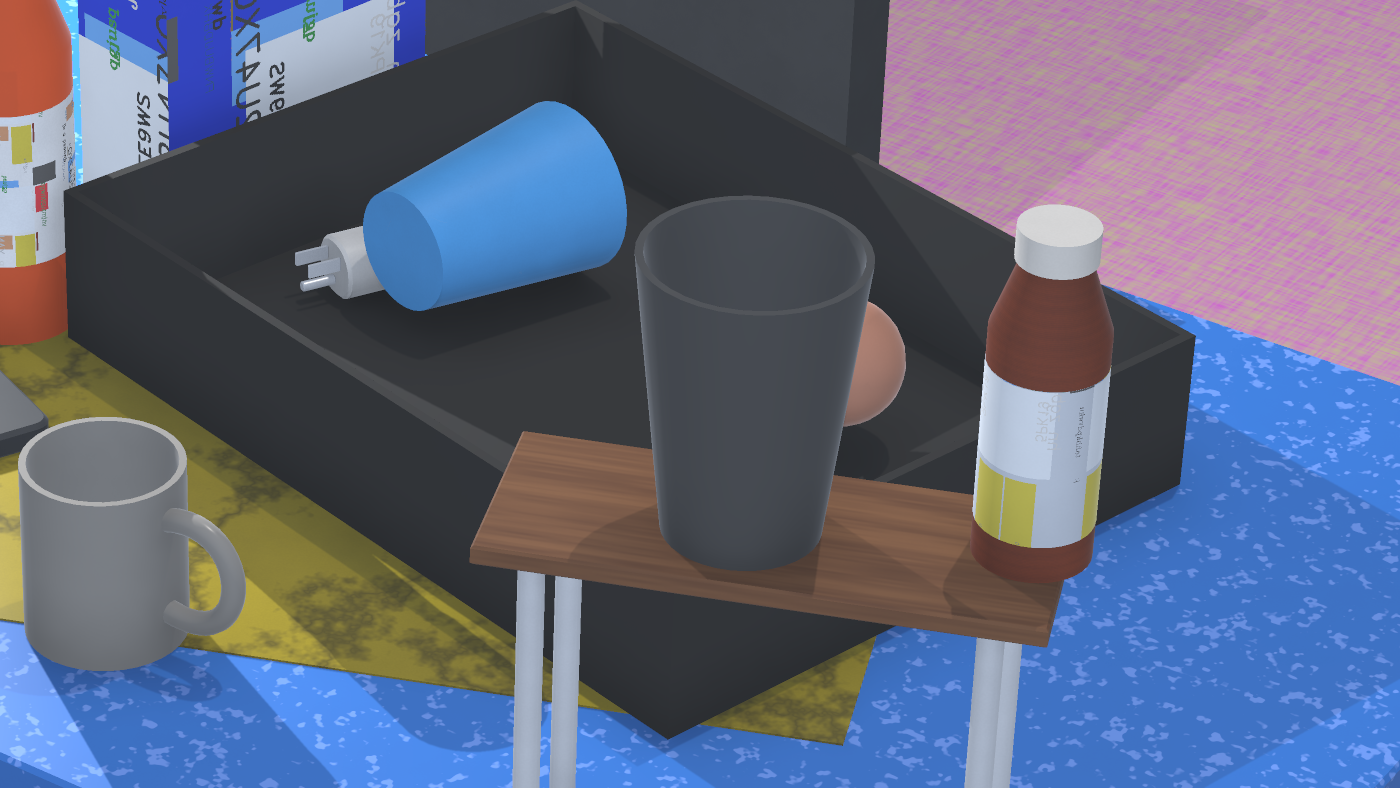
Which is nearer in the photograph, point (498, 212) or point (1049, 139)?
point (498, 212)

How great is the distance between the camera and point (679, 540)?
1.742 m

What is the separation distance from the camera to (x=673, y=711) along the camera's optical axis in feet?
6.338

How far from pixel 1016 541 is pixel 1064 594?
1.025 ft

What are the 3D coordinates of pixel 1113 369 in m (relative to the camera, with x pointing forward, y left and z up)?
(2.049, -0.174, 0.010)

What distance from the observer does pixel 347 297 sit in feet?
7.248

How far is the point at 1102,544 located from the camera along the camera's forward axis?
2073mm

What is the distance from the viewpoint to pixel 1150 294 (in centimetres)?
385.1

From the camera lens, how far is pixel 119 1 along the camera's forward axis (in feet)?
7.174

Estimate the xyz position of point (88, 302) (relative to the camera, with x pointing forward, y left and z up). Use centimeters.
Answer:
(216.0, 27.1, 4.1)

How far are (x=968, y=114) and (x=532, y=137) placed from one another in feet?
6.340

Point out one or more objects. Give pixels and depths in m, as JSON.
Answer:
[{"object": "mug", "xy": [114, 546], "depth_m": 1.932}]

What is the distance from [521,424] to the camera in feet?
6.986

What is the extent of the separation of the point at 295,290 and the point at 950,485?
0.373m

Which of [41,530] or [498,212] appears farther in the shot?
[498,212]

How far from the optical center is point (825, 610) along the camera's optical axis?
5.668 ft

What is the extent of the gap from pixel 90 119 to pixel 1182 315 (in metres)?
0.509

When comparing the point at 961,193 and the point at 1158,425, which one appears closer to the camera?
the point at 1158,425
